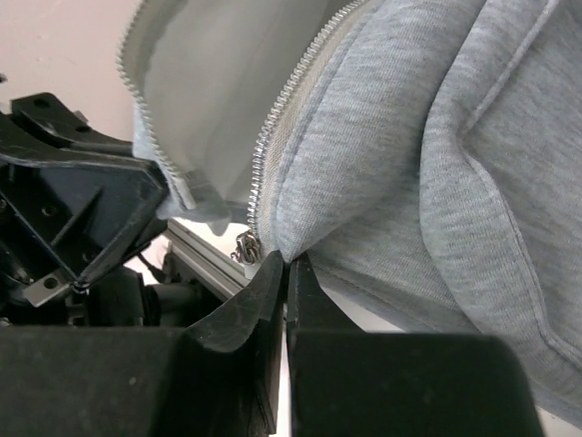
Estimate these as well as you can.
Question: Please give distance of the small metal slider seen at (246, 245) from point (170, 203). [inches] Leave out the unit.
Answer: 1.7

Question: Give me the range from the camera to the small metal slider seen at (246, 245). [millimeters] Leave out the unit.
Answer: 152

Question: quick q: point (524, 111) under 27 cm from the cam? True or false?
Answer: true

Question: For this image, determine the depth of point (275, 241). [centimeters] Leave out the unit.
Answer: 14.2

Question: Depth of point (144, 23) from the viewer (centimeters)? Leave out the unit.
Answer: 12.9

